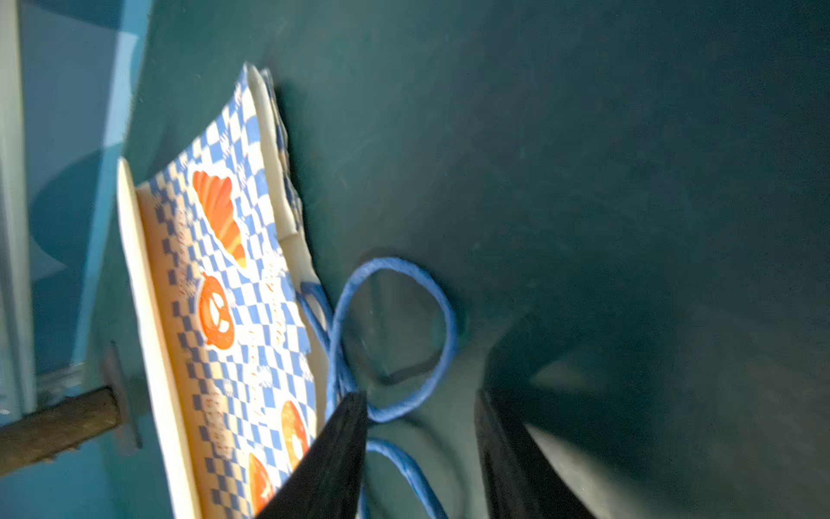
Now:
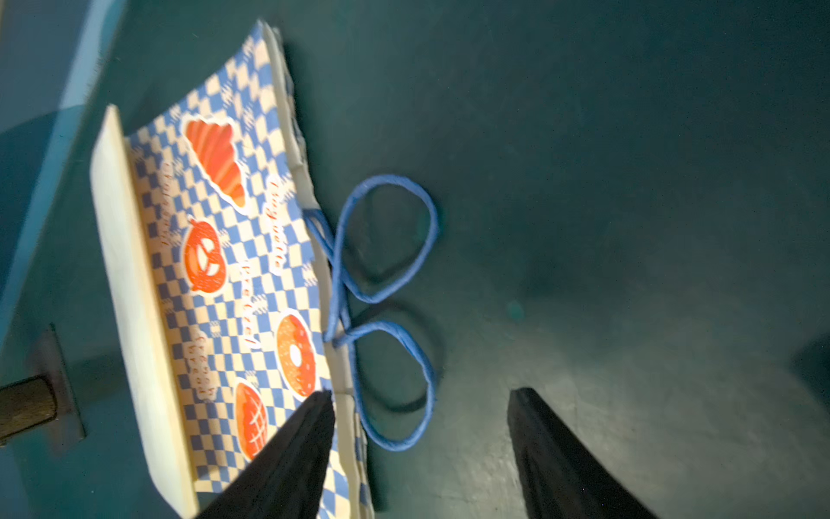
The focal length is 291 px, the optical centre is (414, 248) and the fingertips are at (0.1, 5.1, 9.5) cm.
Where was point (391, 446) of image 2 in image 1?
out of view
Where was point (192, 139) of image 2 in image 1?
[198, 190]
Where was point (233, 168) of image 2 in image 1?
[233, 226]
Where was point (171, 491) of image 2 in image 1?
out of view
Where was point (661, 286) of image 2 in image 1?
out of view
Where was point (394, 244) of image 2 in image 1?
[403, 342]
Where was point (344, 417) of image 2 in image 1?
out of view
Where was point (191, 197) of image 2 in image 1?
[201, 249]
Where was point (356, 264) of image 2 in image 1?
[361, 356]
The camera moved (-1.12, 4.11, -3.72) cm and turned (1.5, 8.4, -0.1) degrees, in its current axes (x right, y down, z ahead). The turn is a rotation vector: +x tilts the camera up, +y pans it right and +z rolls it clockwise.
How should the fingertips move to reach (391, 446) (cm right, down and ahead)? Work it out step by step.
Same point in image 1: out of view, so can't triangulate
Depth ≈ 15.3 cm
Right of the camera ≈ -1.2 cm
Down from the camera ≈ 9.7 cm
From the fingertips = (right, down, depth) - fingertips = (-1.2, 9.7, 15.3) - (0.1, 5.1, 9.5) = (-1.3, 4.6, 5.8) cm
Between the fingers? no
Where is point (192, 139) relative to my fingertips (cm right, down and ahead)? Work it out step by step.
Same point in image 1: (198, 190)
Lens distortion: small
Corrected for the turn = (198, 190) rotated by (-1.5, -8.4, 0.1) degrees = (125, 190)
Disparity in x = 125 - 192 = -67 px
Pixels from centre = 125 - 414 = -289 px
Depth = (focal length · move right - pixels from centre · move ahead) / disparity = (291 · (-1.12) - (-289) · (-3.72)) / (-67) = (-325.92 - 1075.08) / (-67) = -1401 / (-67) = 20.9 cm
Right of the camera ≈ -16.0 cm
Down from the camera ≈ -7.4 cm
From the fingertips = (right, down, depth) - fingertips = (-16.0, -7.4, 20.9) - (0.1, 5.1, 9.5) = (-16.1, -12.5, 11.4) cm
Between the fingers? no
